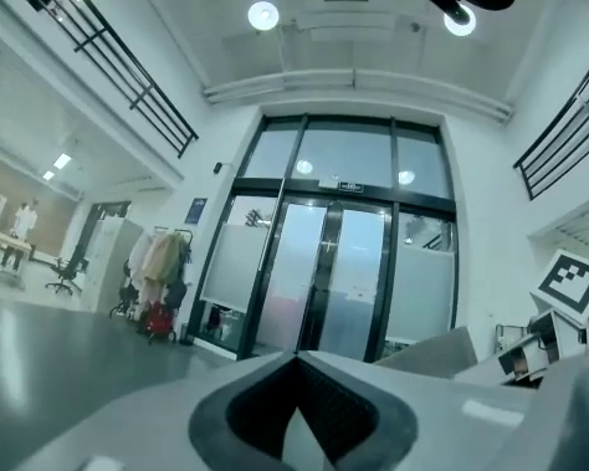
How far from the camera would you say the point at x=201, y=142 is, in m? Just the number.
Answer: 3.249
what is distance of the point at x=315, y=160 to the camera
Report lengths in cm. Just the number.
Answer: 291.3
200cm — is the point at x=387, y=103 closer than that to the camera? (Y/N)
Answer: N.
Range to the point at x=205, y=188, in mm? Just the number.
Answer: 2739
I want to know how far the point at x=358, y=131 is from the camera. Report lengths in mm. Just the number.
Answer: 2989
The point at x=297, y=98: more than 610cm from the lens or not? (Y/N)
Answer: N.
